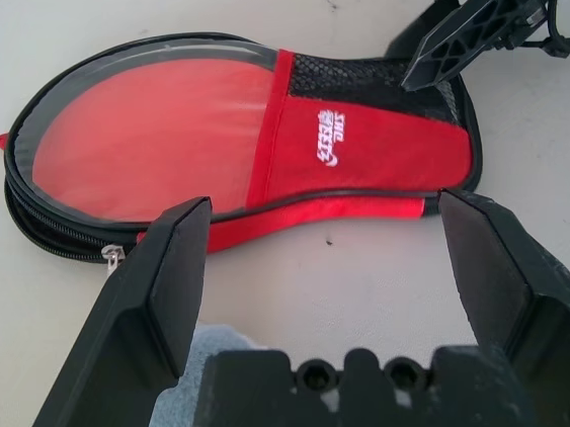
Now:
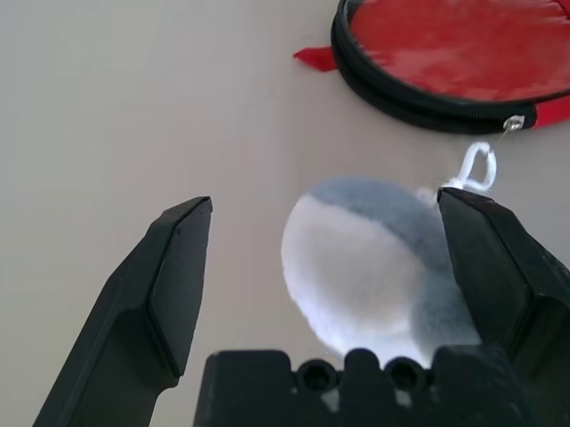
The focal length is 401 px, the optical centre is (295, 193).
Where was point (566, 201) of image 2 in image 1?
hidden
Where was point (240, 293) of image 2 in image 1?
hidden
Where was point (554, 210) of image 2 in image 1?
hidden
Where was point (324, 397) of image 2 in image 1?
on the gripper
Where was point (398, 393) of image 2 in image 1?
on the gripper
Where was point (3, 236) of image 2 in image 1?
out of view
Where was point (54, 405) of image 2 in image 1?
on the gripper
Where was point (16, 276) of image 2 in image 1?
out of view
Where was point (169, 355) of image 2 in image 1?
on the gripper
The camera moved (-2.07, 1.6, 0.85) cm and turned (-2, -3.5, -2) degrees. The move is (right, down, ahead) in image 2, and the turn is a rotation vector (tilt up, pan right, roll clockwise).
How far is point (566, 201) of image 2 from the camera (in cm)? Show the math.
Same point in image 1: hidden, so can't triangulate
Depth by eye ≈ 21.6 cm
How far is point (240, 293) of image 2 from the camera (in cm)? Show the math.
Same point in image 1: hidden, so can't triangulate
Depth by eye ≈ 19.2 cm
